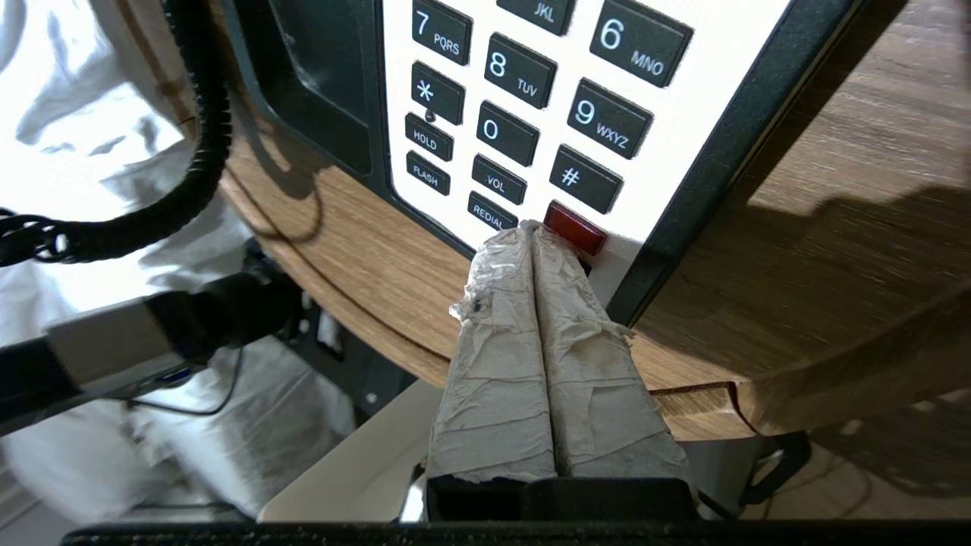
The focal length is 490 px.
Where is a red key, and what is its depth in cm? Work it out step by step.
Location: (574, 228)
Opposite edges: (547, 211), (601, 248)
Size in pixels = √((601 − 547)² + (248 − 211)²) = 65 px
Actual size ≈ 1.5 cm
Depth = focal length × actual size ÷ size in pixels = 490 × 1.5 ÷ 65 = 11.3 cm
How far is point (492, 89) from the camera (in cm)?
9.9
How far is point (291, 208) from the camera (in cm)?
25.8
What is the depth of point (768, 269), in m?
0.12
